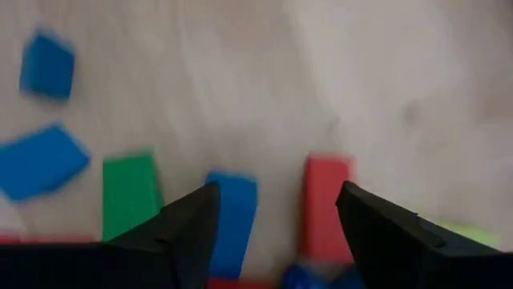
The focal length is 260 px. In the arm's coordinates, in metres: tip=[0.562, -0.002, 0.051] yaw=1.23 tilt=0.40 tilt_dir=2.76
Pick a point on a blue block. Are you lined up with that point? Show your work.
Blue block: at (232, 216)
Going straight down, the gripper lands at: (273, 179)
Offset right in the picture ≈ -0.023 m
Offset up in the picture ≈ -0.018 m
Picture right, in the arm's axes = (cos(yaw), sin(yaw)) = (cos(1.23), sin(1.23)) = (0.334, 0.942)
Picture up, in the arm's axes = (-sin(yaw), cos(yaw)) = (-0.942, 0.334)
Move = offset right × picture right + offset up × picture up = -0.023 × (0.334, 0.942) + (-0.018) × (-0.942, 0.334) = (0.009, -0.028) m
New position = tip + move = (0.562, -0.002) + (0.009, -0.028) = (0.571, -0.030) m
Distance to move = √(0.009² + (-0.028)²) = 0.029 m
Lined up (within 0.02 m)? 0.029 ≥ 0.02, so no
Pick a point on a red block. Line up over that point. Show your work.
Red block: at (325, 200)
Going straight down, the gripper lands at: (273, 179)
Offset right in the picture ≈ 0.029 m
Offset up in the picture ≈ -0.011 m
Picture right, in the arm's axes = (cos(yaw), sin(yaw)) = (cos(1.23), sin(1.23)) = (0.334, 0.942)
Picture up, in the arm's axes = (-sin(yaw), cos(yaw)) = (-0.942, 0.334)
Move = offset right × picture right + offset up × picture up = 0.029 × (0.334, 0.942) + (-0.011) × (-0.942, 0.334) = (0.020, 0.024) m
New position = tip + move = (0.562, -0.002) + (0.020, 0.024) = (0.582, 0.022) m
Distance to move = √(0.020² + 0.024²) = 0.031 m
Lined up to begin with (within 0.02 m)? 0.031 ≥ 0.02, so no
